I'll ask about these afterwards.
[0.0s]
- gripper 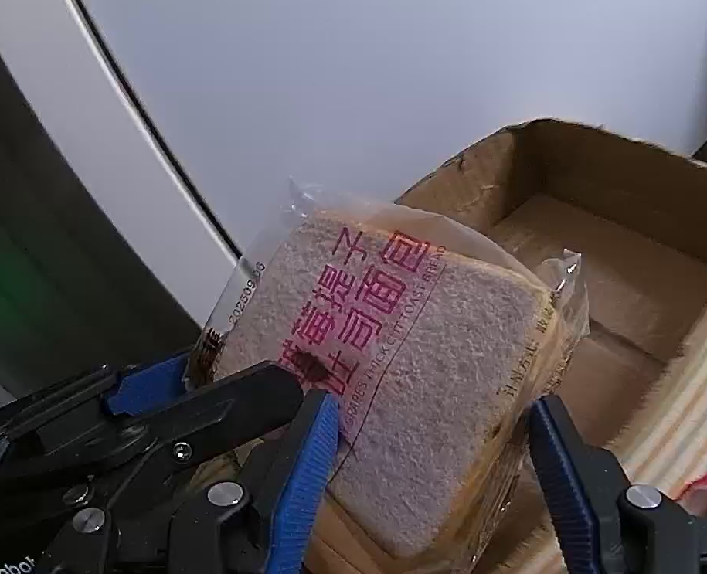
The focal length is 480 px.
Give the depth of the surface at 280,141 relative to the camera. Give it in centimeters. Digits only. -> 23.2
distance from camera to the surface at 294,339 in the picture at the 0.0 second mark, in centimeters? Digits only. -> 14.1
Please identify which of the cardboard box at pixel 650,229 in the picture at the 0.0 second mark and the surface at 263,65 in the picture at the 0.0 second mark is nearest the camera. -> surface at 263,65 in the picture at the 0.0 second mark
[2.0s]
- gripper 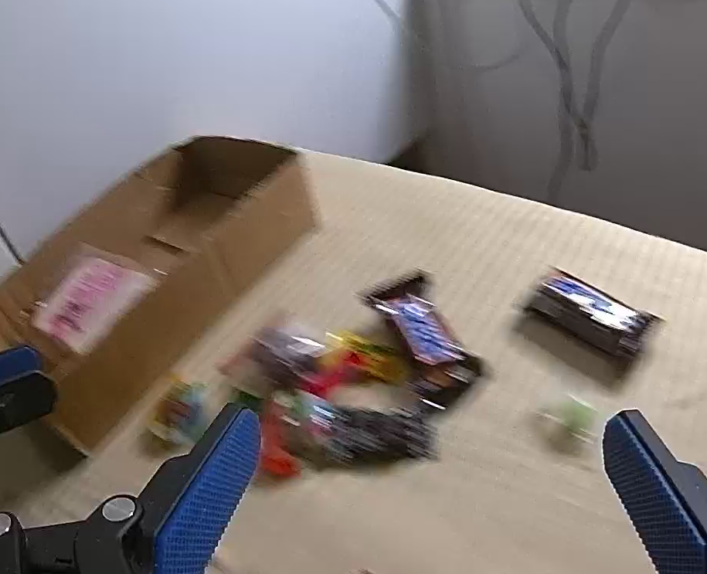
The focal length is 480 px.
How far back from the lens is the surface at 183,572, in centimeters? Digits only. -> 7.0
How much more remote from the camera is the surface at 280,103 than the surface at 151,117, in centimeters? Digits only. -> 11.3
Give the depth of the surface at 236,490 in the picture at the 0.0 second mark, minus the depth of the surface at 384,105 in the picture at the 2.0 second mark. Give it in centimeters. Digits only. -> -57.2
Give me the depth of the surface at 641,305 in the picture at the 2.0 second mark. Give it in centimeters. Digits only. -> 24.8
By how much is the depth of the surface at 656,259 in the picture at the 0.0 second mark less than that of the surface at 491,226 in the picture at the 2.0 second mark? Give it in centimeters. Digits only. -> 9.7
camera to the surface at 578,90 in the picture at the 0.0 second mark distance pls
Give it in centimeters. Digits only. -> 31.5
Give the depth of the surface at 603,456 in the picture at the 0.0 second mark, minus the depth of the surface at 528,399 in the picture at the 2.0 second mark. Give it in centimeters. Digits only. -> -14.2
